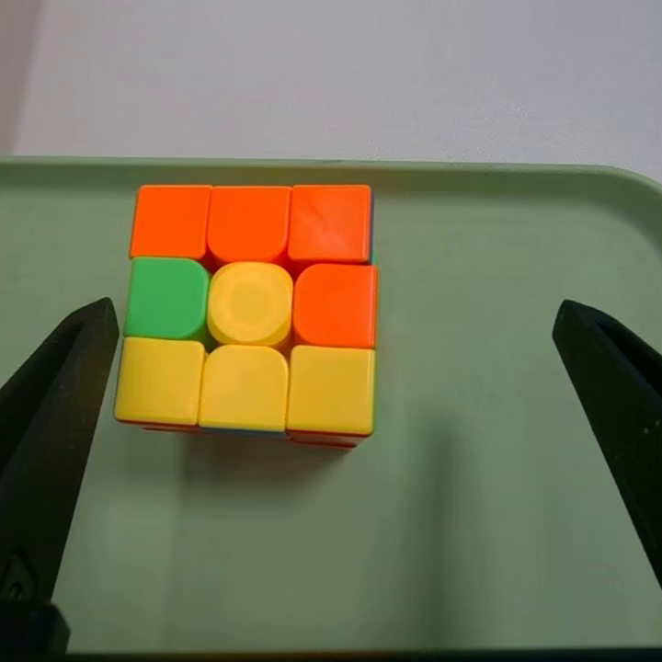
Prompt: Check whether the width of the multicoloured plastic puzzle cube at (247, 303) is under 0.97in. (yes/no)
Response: no

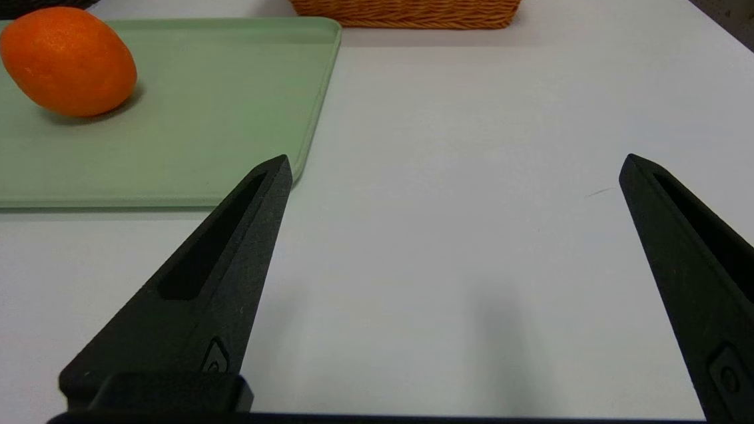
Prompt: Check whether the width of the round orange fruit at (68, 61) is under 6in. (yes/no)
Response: yes

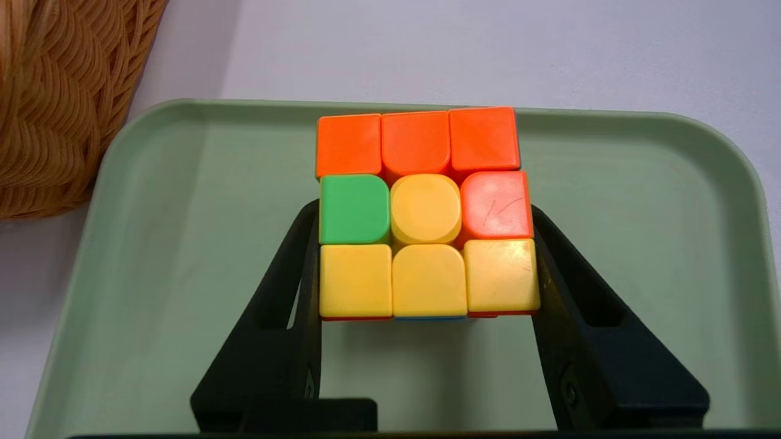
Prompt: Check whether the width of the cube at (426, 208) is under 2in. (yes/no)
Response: yes

